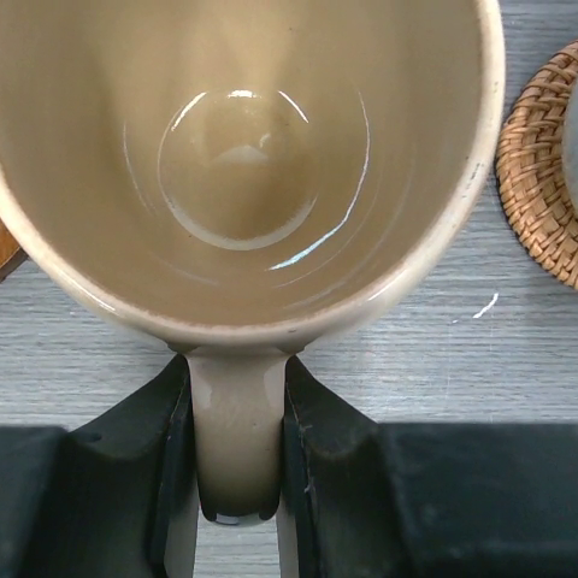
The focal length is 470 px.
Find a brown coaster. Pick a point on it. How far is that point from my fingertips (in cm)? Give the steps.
Where the fingertips would meet: pixel (237, 351), depth ≈ 14.9 cm
Brown coaster: pixel (546, 223), depth ≈ 16.5 cm
Ahead = object depth − fingertip depth = 16.5 − 14.9 = 1.6 cm
Right of the fingertips ≈ 10.9 cm
Down from the fingertips ≈ -4.3 cm
Total distance = √(ahead² + right² + down²) = √(1.6² + 10.9² + (-4.3)²) = 11.8 cm
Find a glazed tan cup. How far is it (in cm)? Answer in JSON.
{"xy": [239, 175], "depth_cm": 15.2}
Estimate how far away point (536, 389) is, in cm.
17.3
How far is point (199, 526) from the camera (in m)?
0.173
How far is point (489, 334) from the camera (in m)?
0.172
